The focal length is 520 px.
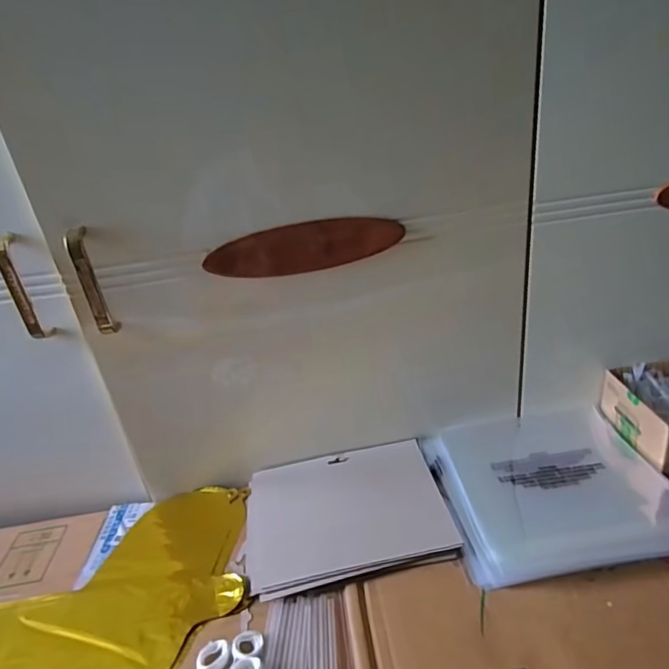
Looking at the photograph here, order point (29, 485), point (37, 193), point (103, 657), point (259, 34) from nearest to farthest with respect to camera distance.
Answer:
1. point (103, 657)
2. point (37, 193)
3. point (259, 34)
4. point (29, 485)

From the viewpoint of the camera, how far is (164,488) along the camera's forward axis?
61.7 centimetres

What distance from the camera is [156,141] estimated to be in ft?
2.323

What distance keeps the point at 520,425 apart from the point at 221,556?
386 millimetres

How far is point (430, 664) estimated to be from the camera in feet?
1.328

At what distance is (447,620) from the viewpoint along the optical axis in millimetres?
436

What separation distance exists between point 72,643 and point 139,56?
65.5 cm

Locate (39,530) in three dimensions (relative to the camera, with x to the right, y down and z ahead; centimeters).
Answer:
(-33.9, 22.7, 60.7)

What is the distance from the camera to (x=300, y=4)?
71.5cm

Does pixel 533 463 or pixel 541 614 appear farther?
pixel 533 463

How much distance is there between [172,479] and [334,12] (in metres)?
0.650

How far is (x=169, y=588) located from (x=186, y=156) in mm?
549

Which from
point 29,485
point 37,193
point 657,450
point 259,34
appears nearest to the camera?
point 657,450

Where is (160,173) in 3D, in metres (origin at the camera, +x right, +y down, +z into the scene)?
(-0.236, -0.218, 0.721)

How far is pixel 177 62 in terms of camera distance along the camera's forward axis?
2.294 ft

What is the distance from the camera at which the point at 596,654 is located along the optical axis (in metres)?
0.395

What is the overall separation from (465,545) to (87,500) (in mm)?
1237

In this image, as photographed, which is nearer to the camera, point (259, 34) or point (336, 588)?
point (336, 588)

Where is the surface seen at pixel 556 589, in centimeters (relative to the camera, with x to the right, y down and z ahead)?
(19.6, 22.6, 44.7)

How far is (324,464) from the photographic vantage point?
24.24 inches

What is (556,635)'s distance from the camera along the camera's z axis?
1.348ft

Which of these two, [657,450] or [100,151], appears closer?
[657,450]

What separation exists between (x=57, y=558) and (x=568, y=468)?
0.559m
